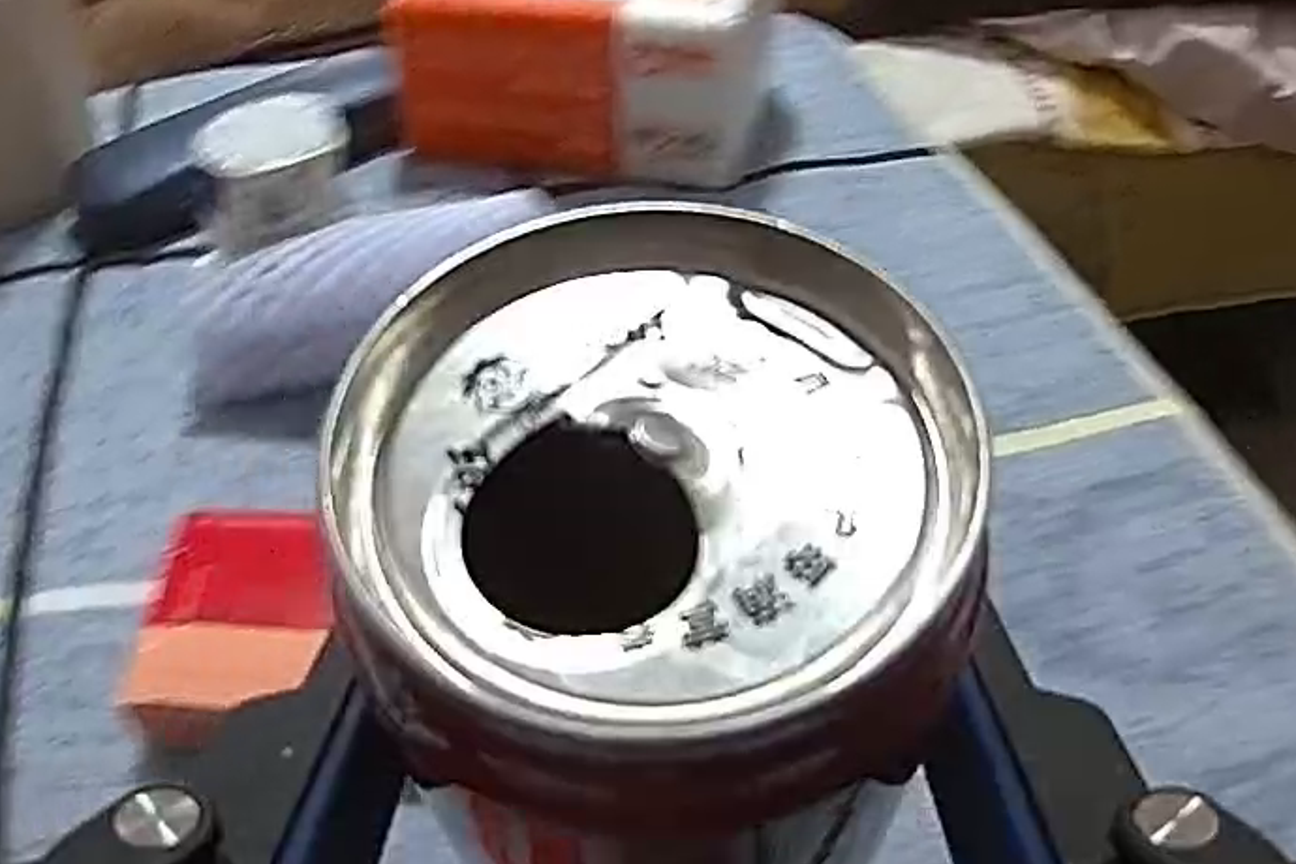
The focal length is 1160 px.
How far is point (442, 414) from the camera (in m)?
0.08
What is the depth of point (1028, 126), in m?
0.70
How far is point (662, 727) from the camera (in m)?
0.07
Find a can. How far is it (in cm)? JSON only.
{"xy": [650, 468], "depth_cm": 8.0}
